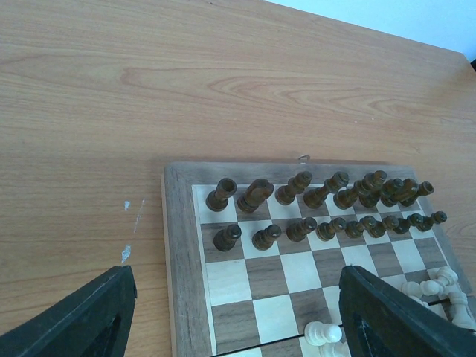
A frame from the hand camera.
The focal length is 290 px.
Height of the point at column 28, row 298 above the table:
0.00m
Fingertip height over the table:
0.14m
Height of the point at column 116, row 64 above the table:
0.00m
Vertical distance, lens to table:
0.23m
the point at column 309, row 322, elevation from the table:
0.03m
